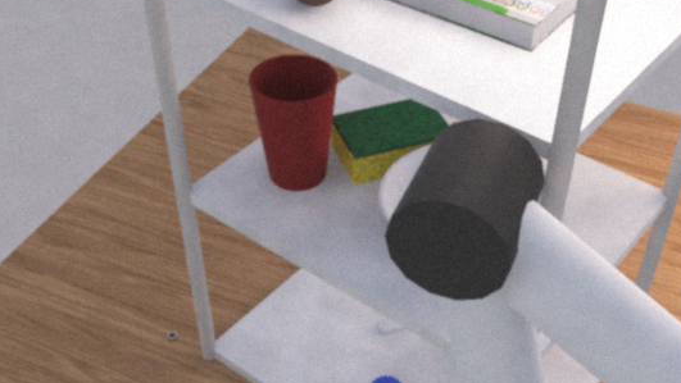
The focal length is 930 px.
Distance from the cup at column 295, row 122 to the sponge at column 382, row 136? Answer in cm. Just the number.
9.4
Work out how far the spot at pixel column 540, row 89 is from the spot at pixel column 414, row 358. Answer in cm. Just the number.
44.1
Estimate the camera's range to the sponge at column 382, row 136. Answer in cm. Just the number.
80.6
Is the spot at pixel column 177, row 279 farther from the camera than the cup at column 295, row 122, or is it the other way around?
spot at pixel column 177, row 279
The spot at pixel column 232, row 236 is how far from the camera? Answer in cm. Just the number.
108.6
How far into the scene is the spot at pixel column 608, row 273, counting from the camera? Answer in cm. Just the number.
47.2
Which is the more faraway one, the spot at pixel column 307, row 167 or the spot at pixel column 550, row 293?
spot at pixel column 307, row 167
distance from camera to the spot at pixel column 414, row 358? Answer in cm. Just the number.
92.9
